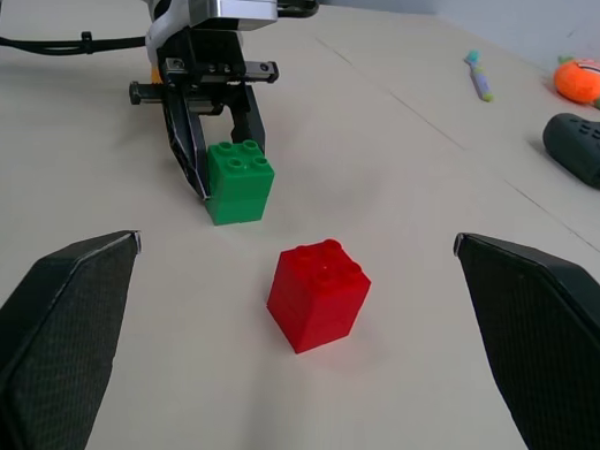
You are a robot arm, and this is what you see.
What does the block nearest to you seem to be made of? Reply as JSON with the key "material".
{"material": "plastic"}
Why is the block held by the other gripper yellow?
It's green, not yellow.
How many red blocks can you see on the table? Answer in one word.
One
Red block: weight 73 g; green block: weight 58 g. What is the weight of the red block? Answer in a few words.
73 g
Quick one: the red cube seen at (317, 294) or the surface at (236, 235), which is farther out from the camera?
the surface at (236, 235)
